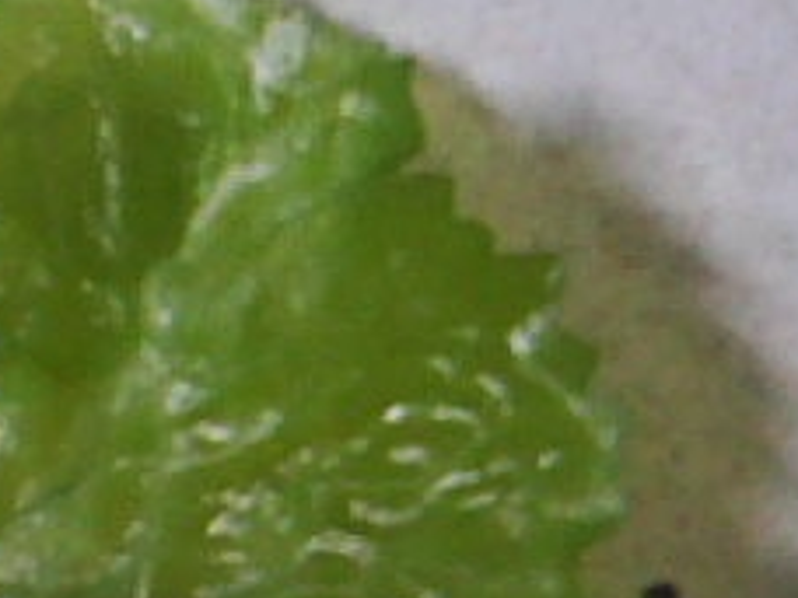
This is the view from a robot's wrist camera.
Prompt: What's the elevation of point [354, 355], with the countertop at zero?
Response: About 0.025 metres

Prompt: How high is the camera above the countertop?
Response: About 0.132 metres

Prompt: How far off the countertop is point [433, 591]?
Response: About 0.026 metres

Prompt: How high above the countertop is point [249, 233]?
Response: About 0.022 metres

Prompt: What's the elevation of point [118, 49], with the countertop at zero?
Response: About 0.019 metres

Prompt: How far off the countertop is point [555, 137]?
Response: About 0.000 metres

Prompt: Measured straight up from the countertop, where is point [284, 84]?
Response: About 0.018 metres

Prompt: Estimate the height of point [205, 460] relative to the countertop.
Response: About 0.026 metres

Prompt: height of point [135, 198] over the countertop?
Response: About 0.019 metres

